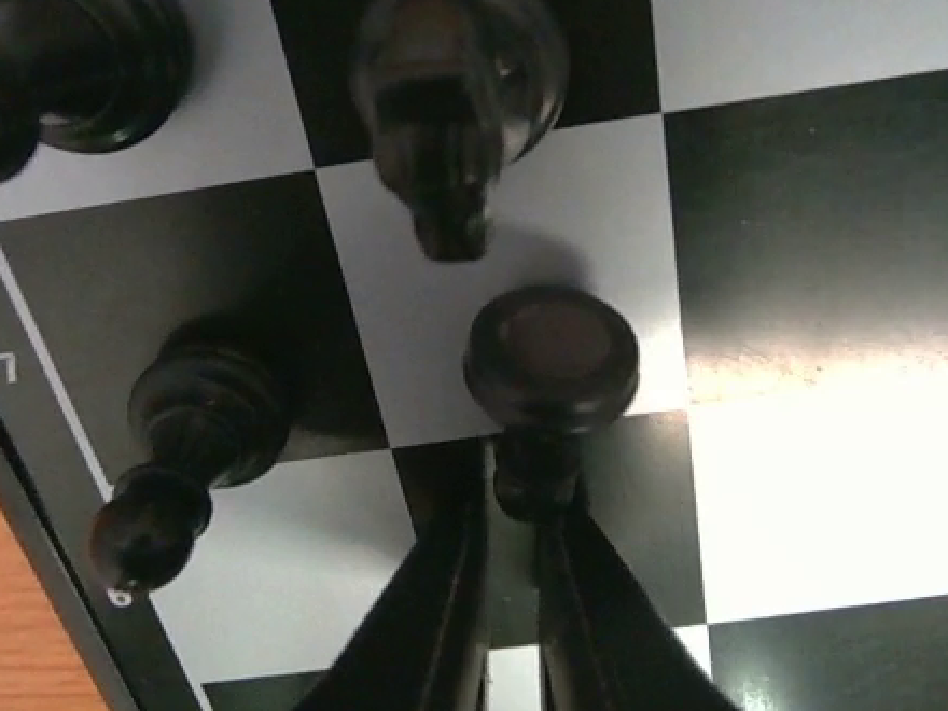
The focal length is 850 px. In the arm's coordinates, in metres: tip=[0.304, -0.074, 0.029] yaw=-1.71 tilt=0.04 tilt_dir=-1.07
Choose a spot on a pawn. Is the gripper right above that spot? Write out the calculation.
Pawn: at (212, 412)
Where the gripper would land: (515, 562)
Offset right in the image ~ -0.028 m
Offset up in the image ~ 0.025 m
Image right, in the arm's axes = (cos(yaw), sin(yaw)) = (cos(-1.71), sin(-1.71)) = (-0.139, -0.990)
Image up, in the arm's axes = (-sin(yaw), cos(yaw)) = (0.990, -0.139)
Move = offset right * image right + offset up * image up = -0.028 * (-0.139, -0.990) + 0.025 * (0.990, -0.139) = (0.029, 0.024) m
Goal = tip + move = (0.304, -0.074) + (0.029, 0.024) = (0.333, -0.050) m
Length of the move = sqrt(0.029**2 + 0.024**2) = 0.038 m
Lined up (within 0.02 m)? 0.038 >= 0.02, so no
